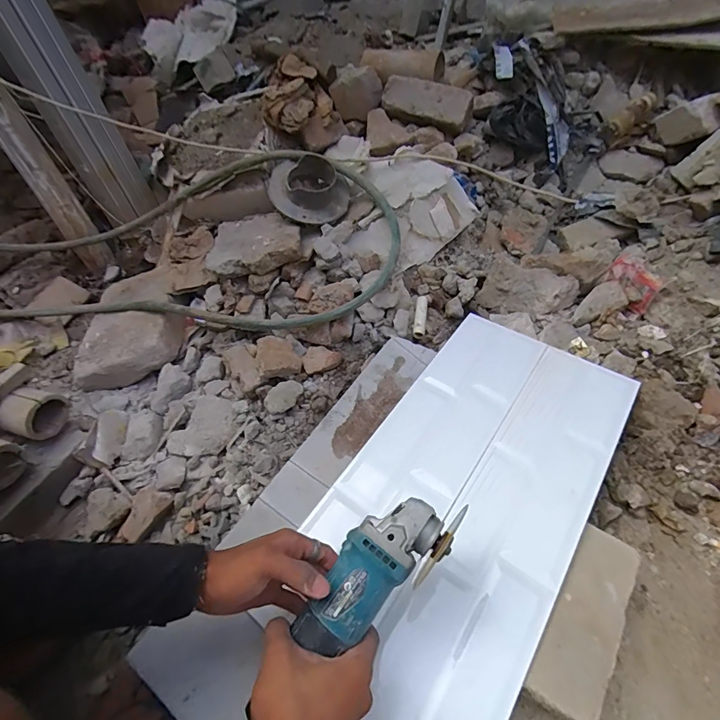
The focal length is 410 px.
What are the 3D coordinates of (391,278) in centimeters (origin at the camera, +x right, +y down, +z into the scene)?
(5.8, -15.2, 75.9)

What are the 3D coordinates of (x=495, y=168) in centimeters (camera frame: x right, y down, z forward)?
(31.4, -44.3, 94.5)

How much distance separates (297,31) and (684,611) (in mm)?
1457

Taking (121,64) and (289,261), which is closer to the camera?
(289,261)

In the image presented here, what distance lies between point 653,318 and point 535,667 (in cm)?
56.7

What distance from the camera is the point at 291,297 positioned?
0.812 metres

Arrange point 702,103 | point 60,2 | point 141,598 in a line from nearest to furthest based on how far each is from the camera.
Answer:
point 141,598
point 702,103
point 60,2

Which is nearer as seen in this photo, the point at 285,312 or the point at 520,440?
the point at 520,440

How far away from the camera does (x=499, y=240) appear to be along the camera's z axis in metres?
0.899

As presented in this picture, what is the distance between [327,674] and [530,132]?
1.015 metres

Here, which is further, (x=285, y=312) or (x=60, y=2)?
(x=60, y=2)

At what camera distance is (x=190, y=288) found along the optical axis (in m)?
0.858

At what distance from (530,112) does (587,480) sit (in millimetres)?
772

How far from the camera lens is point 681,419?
629mm

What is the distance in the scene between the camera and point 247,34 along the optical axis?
119.2cm

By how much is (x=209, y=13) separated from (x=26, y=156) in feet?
2.365

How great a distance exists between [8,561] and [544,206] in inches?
41.74

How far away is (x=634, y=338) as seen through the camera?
27.11 inches

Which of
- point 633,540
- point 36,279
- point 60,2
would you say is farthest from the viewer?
point 60,2

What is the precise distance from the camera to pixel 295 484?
587 mm

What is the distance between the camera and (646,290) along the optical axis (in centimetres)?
68.9

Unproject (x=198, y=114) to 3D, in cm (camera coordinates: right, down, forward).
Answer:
(-41.9, -63.4, 105.6)

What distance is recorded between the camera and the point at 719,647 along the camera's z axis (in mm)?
493
